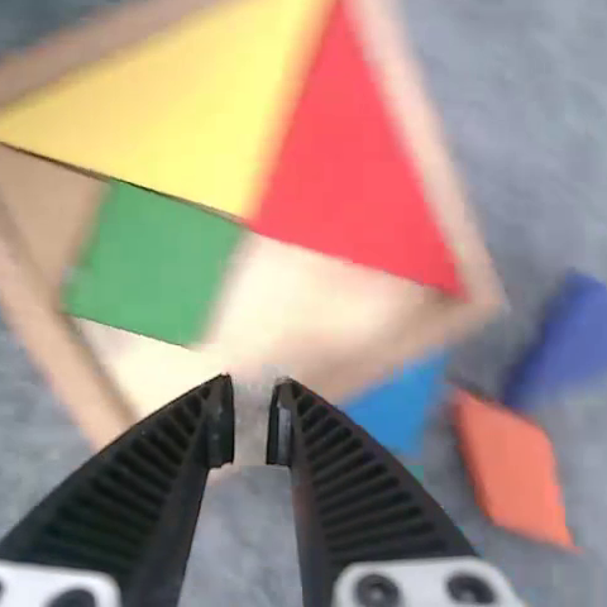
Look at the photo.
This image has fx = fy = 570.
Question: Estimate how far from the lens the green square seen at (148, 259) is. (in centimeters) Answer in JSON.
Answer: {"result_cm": 14.7}

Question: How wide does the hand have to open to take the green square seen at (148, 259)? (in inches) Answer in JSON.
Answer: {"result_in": 1.4}

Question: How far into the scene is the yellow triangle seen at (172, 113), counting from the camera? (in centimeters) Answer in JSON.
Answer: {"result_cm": 14.2}

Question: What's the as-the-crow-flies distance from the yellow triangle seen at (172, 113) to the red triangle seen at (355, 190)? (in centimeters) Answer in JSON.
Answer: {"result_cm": 5.2}

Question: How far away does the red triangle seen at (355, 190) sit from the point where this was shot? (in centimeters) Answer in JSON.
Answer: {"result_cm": 15.5}

